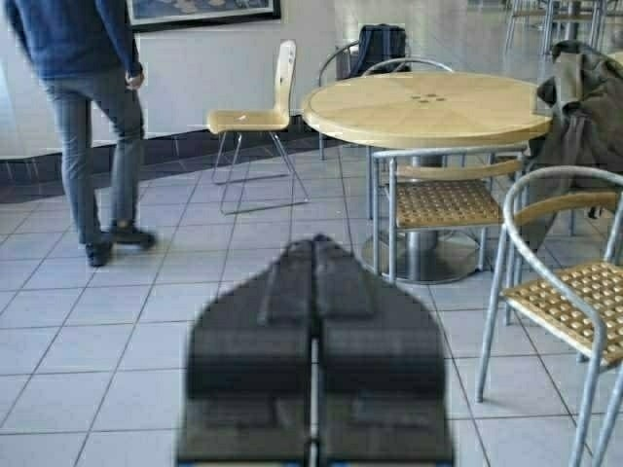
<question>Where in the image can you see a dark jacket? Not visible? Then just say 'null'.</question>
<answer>x=584, y=108</answer>
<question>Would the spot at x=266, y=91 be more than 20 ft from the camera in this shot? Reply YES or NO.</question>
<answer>NO.</answer>
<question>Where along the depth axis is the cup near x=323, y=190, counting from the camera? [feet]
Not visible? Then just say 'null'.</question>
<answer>null</answer>
